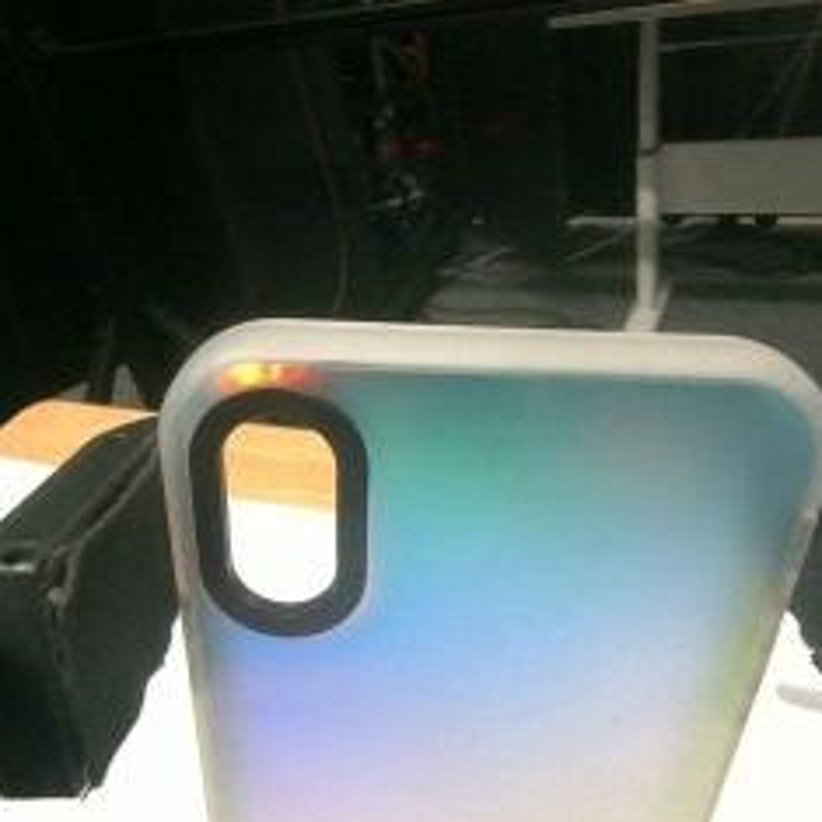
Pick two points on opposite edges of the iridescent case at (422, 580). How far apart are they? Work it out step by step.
Physical size ≈ 6.6 cm
Edges: (180, 580), (792, 580)
Size in the image = 792 - 180 = 612 px
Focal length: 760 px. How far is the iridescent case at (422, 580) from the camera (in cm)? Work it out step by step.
Distance = focal length · physical size / size in the image = 760 · 6.6 / 612 = 8.2 cm
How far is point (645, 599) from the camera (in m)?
0.083
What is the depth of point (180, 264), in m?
1.556
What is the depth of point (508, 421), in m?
0.075
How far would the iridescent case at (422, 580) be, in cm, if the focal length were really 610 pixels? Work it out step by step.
Distance = focal length · physical size / size in the image = 610 · 6.6 / 612 = 6.6 cm
